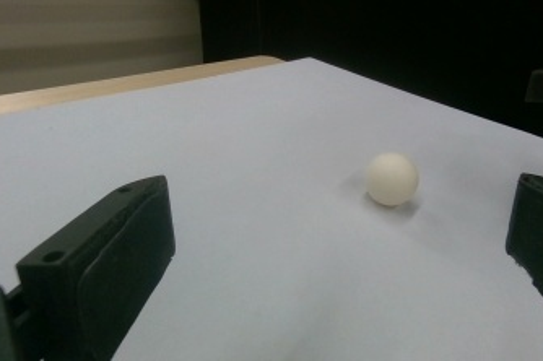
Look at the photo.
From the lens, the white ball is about 0.25 meters away.
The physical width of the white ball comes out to 0.04 meters.
